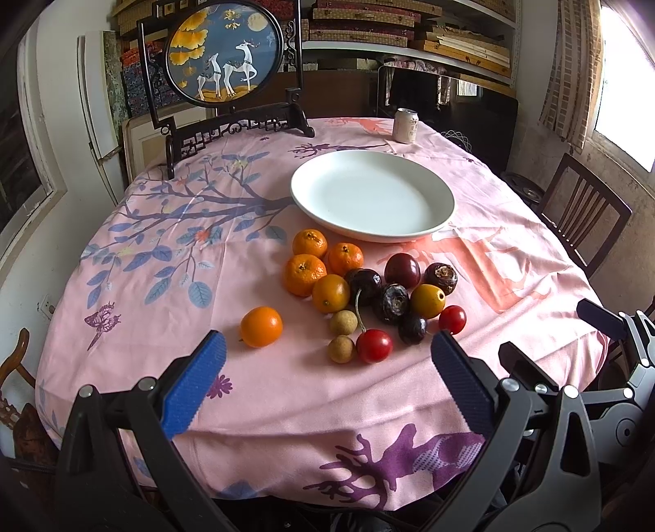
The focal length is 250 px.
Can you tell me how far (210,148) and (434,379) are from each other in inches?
26.95

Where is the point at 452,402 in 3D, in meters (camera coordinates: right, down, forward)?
(0.106, 0.121, 0.168)

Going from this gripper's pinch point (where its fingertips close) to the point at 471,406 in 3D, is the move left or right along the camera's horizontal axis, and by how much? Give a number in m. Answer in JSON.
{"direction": "right", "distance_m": 0.050}

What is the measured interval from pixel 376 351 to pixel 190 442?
0.177 meters

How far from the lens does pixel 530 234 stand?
338 millimetres

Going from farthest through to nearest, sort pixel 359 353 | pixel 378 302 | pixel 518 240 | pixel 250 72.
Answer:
pixel 250 72
pixel 518 240
pixel 378 302
pixel 359 353

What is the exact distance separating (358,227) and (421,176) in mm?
187

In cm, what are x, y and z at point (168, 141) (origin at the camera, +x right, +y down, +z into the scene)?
(-37.5, -27.9, 46.0)

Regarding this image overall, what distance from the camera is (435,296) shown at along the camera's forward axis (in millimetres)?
226

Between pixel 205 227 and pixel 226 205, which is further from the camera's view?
pixel 226 205

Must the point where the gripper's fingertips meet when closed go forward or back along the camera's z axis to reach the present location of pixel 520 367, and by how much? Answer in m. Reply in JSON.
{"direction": "back", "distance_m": 0.053}

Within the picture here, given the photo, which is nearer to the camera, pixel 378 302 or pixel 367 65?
pixel 378 302

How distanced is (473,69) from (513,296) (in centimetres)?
157.1

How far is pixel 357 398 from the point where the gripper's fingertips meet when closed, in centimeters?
7.4

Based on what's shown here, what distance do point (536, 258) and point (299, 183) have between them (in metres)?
0.395

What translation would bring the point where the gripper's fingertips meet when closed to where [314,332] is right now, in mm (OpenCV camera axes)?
(-13, 35, 102)

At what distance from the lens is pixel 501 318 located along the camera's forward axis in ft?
0.714

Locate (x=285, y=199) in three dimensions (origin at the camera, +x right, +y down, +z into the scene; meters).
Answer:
(-0.066, -0.095, 0.386)

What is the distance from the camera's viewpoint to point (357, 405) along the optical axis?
15.6 centimetres

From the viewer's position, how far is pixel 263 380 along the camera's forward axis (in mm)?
196

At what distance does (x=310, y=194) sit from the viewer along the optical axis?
0.380 meters

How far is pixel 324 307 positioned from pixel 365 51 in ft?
4.749

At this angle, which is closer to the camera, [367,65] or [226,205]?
[226,205]

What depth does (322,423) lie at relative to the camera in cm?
14.6

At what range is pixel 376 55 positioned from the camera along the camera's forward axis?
1.068 meters

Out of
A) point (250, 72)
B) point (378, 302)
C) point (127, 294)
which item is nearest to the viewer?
point (378, 302)

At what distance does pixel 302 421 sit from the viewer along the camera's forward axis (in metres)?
0.147
